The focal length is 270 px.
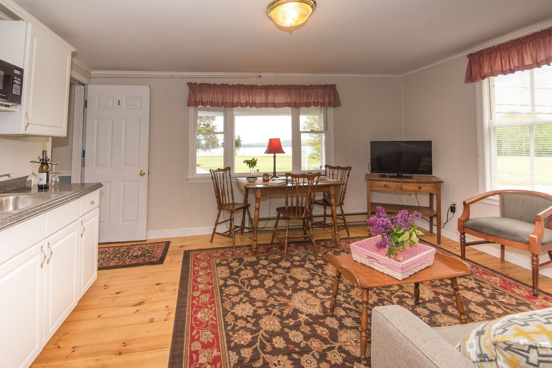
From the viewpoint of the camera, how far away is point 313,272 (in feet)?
9.14

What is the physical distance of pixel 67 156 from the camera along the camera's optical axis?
3969 mm

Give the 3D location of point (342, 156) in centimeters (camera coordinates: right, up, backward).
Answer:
(111, 46, -453)

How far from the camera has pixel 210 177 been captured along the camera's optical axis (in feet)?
13.7

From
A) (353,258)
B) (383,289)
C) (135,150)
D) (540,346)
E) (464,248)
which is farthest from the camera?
(135,150)

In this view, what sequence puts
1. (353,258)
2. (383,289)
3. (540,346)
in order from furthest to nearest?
(383,289), (353,258), (540,346)

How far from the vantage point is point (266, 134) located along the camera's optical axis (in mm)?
4340

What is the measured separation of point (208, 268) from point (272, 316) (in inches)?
45.0

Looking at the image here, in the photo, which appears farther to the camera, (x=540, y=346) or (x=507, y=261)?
(x=507, y=261)

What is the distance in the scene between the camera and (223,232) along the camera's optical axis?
4168 mm

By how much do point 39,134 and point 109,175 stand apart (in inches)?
61.9

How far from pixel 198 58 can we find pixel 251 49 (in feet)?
2.48

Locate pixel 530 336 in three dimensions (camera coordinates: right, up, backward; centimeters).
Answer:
(54, -32, -57)

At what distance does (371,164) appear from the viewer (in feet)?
14.0

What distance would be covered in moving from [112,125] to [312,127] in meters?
2.96

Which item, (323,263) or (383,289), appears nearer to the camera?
(383,289)

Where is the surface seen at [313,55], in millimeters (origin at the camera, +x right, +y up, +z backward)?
(493, 1677, -3568)

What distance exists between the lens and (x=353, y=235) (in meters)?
3.98

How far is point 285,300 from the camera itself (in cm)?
225

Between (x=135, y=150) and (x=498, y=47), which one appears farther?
(x=135, y=150)

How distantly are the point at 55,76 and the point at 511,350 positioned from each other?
3348 millimetres

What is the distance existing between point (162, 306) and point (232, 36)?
272cm

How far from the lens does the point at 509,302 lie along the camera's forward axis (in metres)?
2.16
